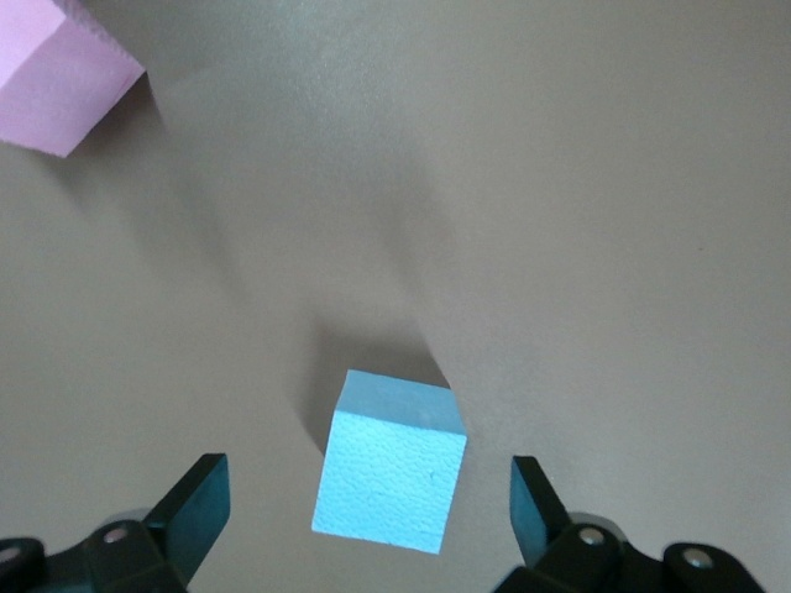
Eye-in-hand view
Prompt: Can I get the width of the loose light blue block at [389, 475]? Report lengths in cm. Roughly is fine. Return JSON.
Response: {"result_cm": 6}

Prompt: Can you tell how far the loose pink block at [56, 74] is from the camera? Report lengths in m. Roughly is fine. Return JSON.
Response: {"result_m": 0.20}

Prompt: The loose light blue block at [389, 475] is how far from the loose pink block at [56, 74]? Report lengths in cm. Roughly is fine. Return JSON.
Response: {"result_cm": 22}

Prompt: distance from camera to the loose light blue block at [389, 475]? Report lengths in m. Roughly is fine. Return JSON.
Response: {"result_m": 0.21}

